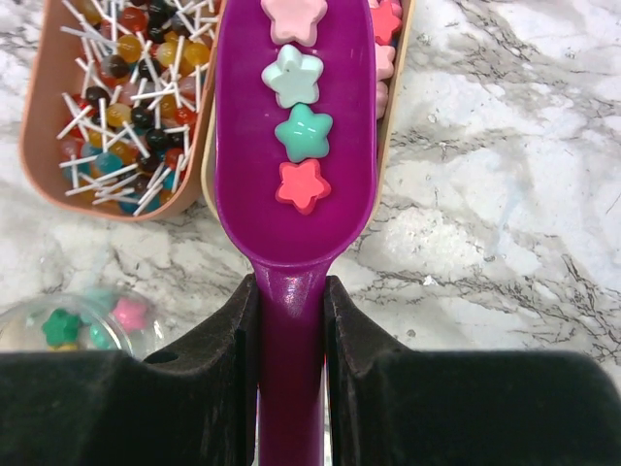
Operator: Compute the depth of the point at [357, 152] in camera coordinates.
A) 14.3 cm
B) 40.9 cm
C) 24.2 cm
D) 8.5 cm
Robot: A
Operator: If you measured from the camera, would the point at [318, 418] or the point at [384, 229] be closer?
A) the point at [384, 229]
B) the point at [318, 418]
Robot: B
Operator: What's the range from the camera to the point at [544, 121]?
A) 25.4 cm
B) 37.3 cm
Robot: A
